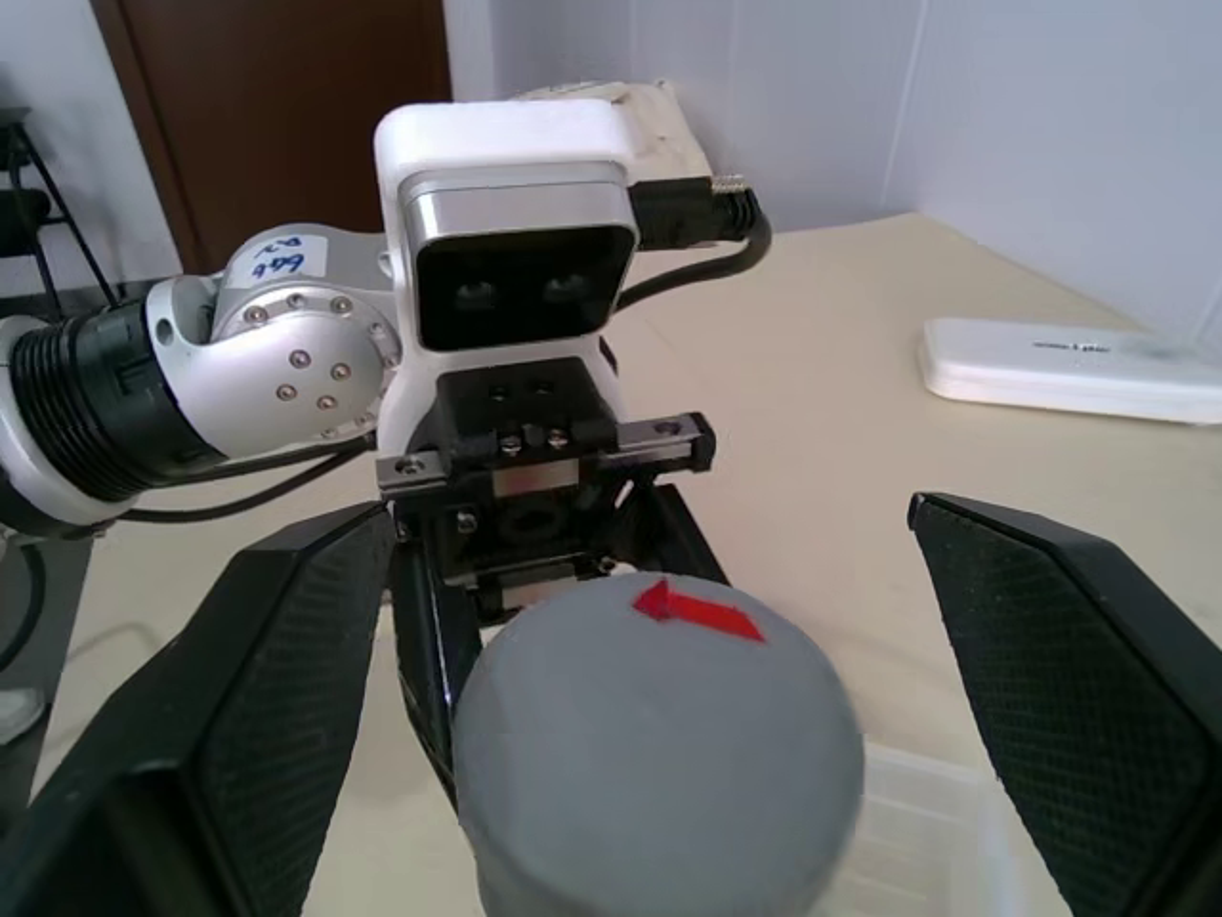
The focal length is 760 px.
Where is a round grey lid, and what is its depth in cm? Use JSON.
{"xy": [659, 759], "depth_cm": 7.7}
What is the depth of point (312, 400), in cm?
22.5
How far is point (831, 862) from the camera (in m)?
0.076
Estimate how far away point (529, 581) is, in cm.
18.5
